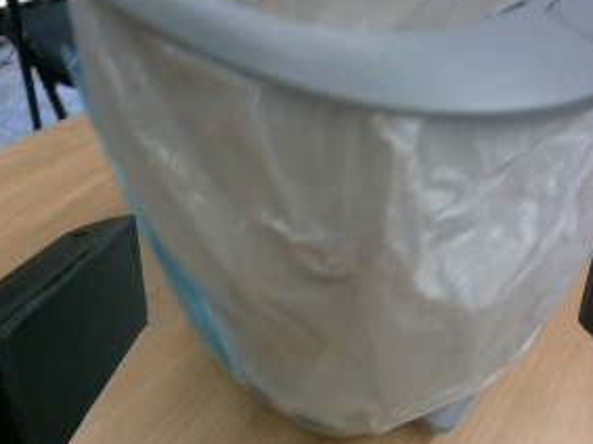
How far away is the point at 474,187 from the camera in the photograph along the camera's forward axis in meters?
0.113

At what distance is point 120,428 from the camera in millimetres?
287

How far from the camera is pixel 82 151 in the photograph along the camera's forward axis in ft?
1.588

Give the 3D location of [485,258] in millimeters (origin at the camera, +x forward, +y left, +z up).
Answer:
(125, -53, -10)

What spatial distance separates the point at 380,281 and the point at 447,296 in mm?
20

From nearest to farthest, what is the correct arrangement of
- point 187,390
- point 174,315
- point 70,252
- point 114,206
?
point 70,252
point 187,390
point 174,315
point 114,206

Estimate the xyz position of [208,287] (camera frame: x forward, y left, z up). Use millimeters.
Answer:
(212, 40, -30)

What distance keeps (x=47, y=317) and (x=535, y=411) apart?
0.325m

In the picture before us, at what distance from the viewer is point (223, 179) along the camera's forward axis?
0.153 metres

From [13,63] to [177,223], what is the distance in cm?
205.4

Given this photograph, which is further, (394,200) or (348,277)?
(348,277)

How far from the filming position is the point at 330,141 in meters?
0.115

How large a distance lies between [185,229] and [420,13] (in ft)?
0.598

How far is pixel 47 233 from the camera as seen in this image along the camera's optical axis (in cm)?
40.0

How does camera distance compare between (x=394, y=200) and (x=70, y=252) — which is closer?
(x=70, y=252)

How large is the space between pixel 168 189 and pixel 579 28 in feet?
0.478

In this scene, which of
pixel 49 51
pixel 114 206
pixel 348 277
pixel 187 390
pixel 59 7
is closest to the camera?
pixel 348 277

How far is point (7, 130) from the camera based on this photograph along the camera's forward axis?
5.014 ft

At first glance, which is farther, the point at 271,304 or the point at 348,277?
the point at 271,304

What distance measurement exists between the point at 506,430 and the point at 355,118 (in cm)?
27.1

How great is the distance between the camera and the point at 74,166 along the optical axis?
0.467 metres

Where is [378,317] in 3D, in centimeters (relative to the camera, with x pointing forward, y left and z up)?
(15.0, -2.7, -3.2)

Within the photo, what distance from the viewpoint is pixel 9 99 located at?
1.657 m
